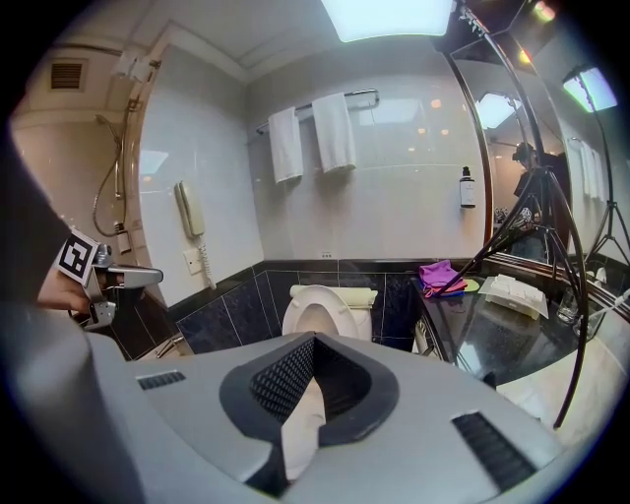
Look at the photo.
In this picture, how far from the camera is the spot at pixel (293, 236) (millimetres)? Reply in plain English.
Measured from the camera, the spot at pixel (293, 236) is 777 millimetres away.
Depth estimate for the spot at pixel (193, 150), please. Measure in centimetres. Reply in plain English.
Looking through the camera, the spot at pixel (193, 150) is about 43.9 centimetres away.
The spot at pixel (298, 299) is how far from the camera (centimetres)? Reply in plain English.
Looking through the camera, the spot at pixel (298, 299) is about 63.0 centimetres away.
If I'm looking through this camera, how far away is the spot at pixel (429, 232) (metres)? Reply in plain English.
The depth of the spot at pixel (429, 232) is 0.542 metres.
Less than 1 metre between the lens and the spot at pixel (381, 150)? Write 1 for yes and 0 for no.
1
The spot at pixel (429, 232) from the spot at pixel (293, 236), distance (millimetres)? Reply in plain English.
The distance from the spot at pixel (429, 232) to the spot at pixel (293, 236) is 649 millimetres.
